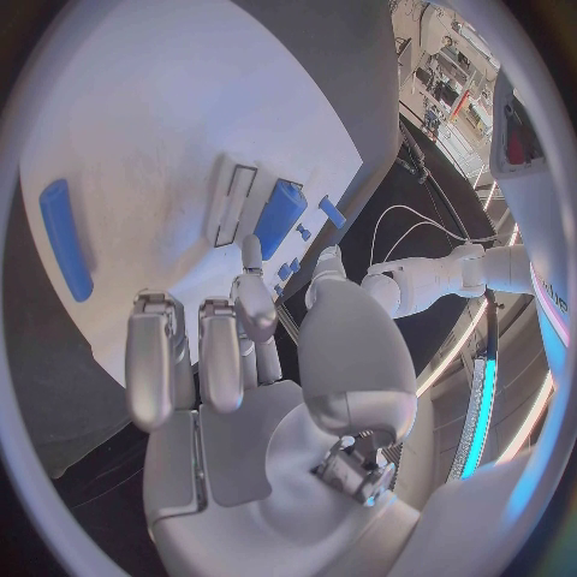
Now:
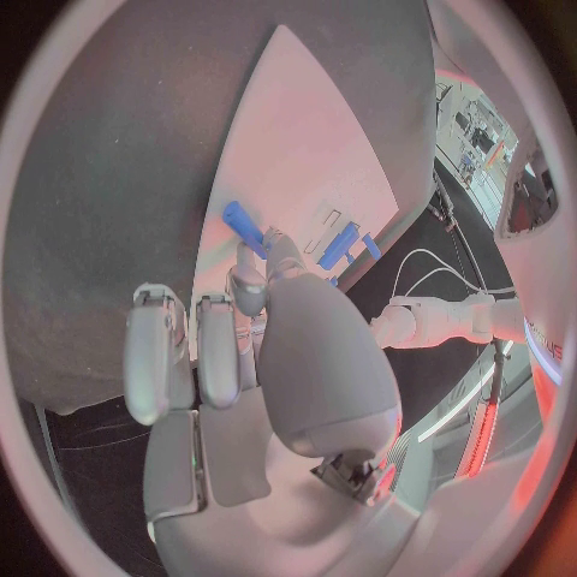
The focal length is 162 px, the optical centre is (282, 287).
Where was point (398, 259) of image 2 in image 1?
[370, 220]
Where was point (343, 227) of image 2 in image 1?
[273, 197]
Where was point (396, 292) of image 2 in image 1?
[373, 259]
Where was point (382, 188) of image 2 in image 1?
[332, 131]
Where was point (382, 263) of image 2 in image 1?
[355, 230]
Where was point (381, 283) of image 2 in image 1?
[356, 251]
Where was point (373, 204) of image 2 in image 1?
[323, 158]
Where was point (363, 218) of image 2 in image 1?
[312, 178]
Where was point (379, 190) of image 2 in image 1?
[327, 135]
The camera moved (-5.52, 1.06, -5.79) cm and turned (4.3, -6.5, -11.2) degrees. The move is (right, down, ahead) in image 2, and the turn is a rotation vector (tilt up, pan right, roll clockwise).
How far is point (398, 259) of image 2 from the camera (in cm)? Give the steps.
Same point in image 1: (370, 220)
Lens distortion: too large to triangulate
Depth ≈ 65.3 cm
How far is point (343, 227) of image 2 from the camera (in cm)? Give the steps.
Same point in image 1: (273, 197)
Lens distortion: too large to triangulate
Depth ≈ 18.2 cm
